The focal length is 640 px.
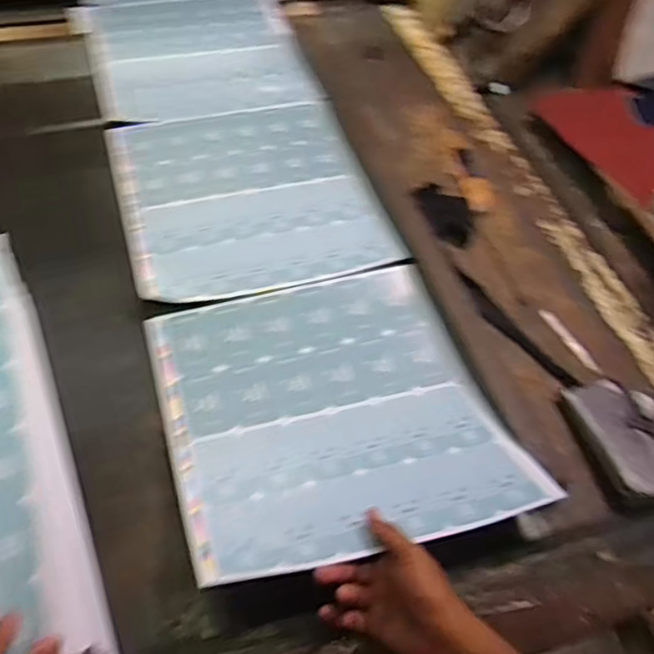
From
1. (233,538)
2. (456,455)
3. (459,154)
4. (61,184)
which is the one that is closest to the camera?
(233,538)

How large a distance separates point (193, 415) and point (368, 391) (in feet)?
0.694

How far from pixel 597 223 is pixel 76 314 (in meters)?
1.904

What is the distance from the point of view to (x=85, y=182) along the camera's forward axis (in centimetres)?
96.1

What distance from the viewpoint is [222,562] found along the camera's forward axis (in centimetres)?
57.0

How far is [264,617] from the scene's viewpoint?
0.602m

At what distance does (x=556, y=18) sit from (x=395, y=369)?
7.589 ft

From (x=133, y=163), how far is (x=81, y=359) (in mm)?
382

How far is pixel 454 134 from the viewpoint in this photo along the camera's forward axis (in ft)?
3.584

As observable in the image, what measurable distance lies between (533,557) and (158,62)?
101.3 cm

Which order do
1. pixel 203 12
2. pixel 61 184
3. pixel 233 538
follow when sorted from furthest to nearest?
pixel 203 12 > pixel 61 184 > pixel 233 538

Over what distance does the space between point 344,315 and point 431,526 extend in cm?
32.2

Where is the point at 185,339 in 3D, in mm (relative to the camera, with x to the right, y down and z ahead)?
(-178, 16, 809)

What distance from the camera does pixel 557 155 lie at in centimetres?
226.3

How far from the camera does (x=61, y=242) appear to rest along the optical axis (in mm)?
887

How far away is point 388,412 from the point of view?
2.442 feet

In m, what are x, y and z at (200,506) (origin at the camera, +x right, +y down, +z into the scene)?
(-0.124, 0.177, 0.632)

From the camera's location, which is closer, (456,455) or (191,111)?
(456,455)

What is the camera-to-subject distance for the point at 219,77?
1146mm

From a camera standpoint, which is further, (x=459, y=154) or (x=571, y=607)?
(x=459, y=154)

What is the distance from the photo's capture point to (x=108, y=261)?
871mm

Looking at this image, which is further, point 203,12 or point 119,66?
point 203,12

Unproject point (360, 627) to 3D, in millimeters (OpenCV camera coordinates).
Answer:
(31, 274, 586)
